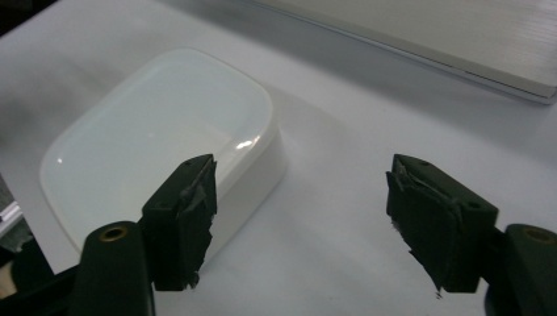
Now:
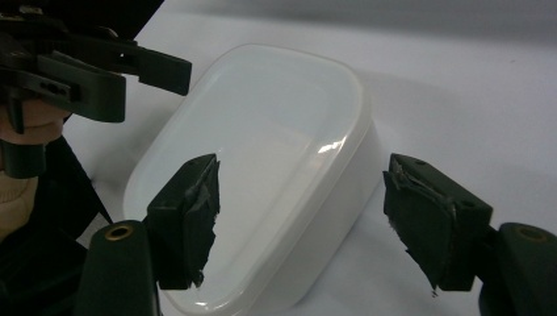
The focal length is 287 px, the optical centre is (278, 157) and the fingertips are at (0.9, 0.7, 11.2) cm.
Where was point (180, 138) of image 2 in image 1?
[108, 121]
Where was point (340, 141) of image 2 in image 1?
[253, 141]
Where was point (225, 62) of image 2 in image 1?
[163, 58]
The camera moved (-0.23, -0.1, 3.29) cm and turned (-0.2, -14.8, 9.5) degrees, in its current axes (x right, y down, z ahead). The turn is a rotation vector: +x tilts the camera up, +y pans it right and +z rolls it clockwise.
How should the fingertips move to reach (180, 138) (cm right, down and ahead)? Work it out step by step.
In image 1: (108, 121)
Lens distortion: small, but the parallax is too slight for a reliable depth
Depth ≈ 16.4 cm
Right of the camera = (x − centre x) × depth / focal length = (180 − 278) × 16.4 / 287 = -5.6 cm
Down from the camera = (y − centre y) × depth / focal length = (138 − 157) × 16.4 / 287 = -1.1 cm
Offset = (right, down, depth) − fingertips = (-5.6, -1.1, 16.4) − (0.9, 0.7, 11.2) = (-6.5, -1.8, 5.2) cm
Would the fingertips close on that exact spot? no
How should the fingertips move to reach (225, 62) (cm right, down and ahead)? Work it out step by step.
In image 1: (163, 58)
Lens distortion: small, but the parallax is too slight for a reliable depth
Depth ≈ 17.2 cm
Right of the camera = (x − centre x) × depth / focal length = (225 − 278) × 17.2 / 287 = -3.2 cm
Down from the camera = (y − centre y) × depth / focal length = (62 − 157) × 17.2 / 287 = -5.7 cm
Offset = (right, down, depth) − fingertips = (-3.2, -5.7, 17.2) − (0.9, 0.7, 11.2) = (-4.1, -6.4, 6.0) cm
Would the fingertips close on that exact spot? no
